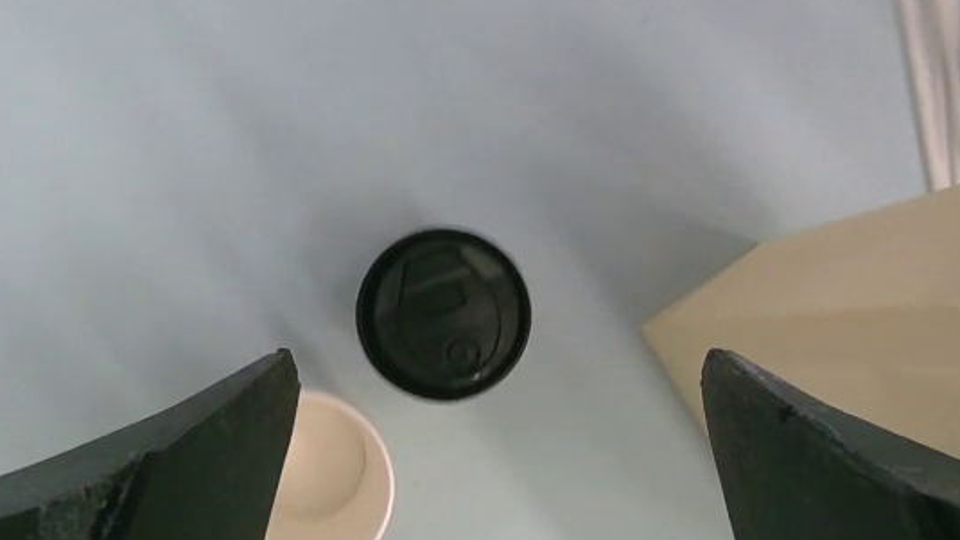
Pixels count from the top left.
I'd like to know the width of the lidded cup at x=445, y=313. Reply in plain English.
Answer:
Probably around 87 mm.
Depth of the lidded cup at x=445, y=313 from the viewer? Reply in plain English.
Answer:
Looks like 346 mm.
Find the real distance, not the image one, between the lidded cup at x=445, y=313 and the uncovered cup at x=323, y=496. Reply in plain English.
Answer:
Best guess: 124 mm.
